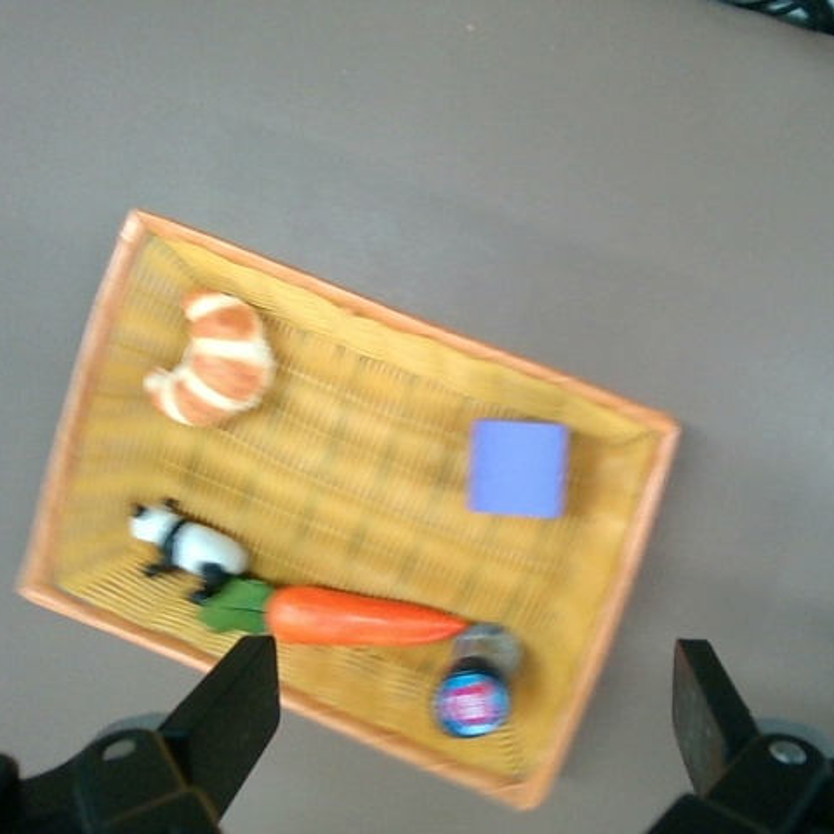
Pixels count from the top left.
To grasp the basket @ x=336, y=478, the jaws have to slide left.
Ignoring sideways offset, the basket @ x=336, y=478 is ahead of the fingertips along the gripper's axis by 34.7 cm.
